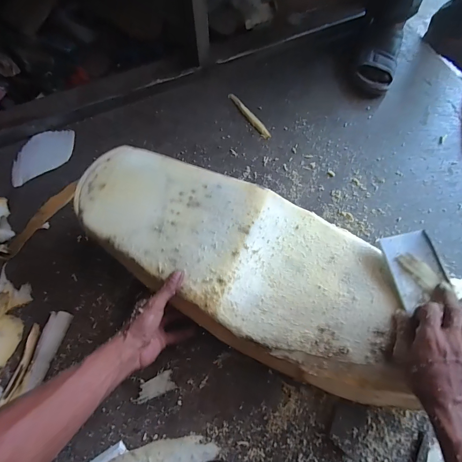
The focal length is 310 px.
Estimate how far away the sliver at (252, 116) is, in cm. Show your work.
Edge pixels: (229, 94), (269, 138)
True span ≈ 14.8 cm
Span in pixels = sqrt((269 - 229)^2 + (138 - 94)^2) = 59 px
Distance from the camera = focal length * true span / span in pixels = 310 * 14.8 / 59 = 77.8 cm
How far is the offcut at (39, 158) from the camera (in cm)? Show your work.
Edge pixels: (12, 169), (74, 137)
True span ≈ 16.6 cm
Span in pixels = sqrt((74 - 12)^2 + (169 - 137)^2) = 70 px
Distance from the camera = focal length * true span / span in pixels = 310 * 16.6 / 70 = 73.5 cm
